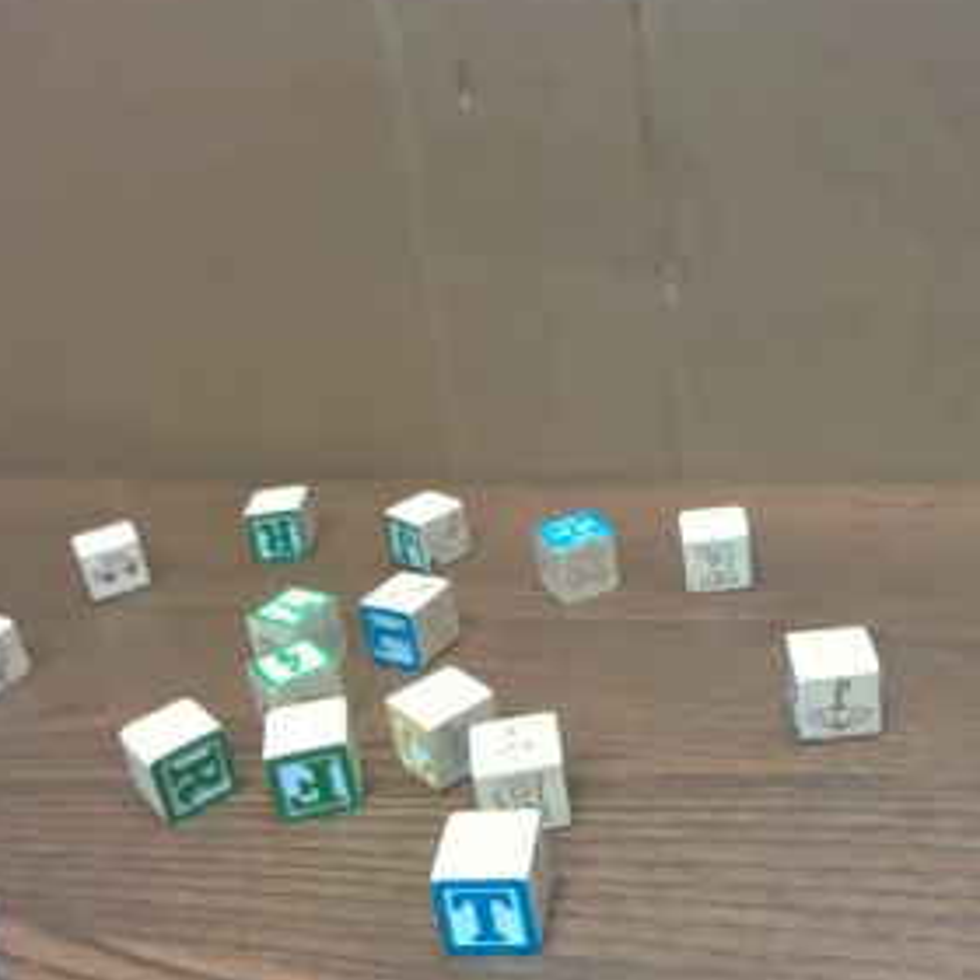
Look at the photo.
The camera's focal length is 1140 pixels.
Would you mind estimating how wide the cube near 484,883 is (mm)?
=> 35
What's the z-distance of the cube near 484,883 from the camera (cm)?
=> 33.1
